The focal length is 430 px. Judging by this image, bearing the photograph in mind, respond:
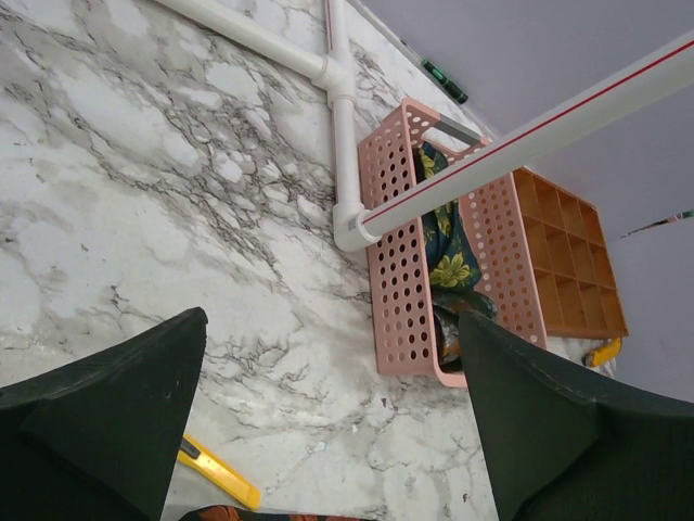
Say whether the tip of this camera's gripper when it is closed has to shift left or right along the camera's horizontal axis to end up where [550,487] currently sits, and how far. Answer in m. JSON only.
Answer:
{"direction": "right", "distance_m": 0.046}

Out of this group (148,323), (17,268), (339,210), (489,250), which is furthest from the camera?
(489,250)

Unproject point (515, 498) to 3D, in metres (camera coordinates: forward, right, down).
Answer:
(0.099, 0.039, 0.055)

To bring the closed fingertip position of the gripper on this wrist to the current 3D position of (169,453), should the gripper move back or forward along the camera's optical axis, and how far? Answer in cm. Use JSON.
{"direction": "back", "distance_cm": 3.1}

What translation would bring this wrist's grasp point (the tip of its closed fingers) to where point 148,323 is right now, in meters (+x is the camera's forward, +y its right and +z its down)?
(0.155, -0.139, 0.023)

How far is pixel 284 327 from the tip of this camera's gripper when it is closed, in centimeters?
23.5

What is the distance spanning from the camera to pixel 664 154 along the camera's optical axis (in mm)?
747

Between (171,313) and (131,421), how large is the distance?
0.234 meters

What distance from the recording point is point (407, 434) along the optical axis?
43.2cm

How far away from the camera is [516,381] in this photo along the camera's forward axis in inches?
3.87

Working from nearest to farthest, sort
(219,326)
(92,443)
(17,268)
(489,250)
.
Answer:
(92,443) < (17,268) < (219,326) < (489,250)

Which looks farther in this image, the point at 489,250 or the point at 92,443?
the point at 489,250

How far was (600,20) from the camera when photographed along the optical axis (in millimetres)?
574

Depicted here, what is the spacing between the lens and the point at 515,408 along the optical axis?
0.323ft

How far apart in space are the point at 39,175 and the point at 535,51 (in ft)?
2.125

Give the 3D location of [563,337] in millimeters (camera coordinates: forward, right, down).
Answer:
(702, 354, 118)

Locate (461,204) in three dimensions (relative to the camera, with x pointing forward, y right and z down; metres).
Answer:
(0.607, 0.158, -0.087)

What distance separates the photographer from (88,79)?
324 millimetres

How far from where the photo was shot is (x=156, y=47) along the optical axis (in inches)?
14.54

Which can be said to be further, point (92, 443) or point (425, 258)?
point (425, 258)

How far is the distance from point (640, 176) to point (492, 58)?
15.49 inches

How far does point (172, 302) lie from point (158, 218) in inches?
2.63

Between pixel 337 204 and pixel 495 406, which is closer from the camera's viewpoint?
pixel 495 406

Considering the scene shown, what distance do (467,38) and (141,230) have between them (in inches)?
21.71

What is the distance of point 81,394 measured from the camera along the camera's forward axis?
8.0cm

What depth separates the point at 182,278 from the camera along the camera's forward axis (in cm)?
33.0

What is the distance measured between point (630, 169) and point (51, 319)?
909mm
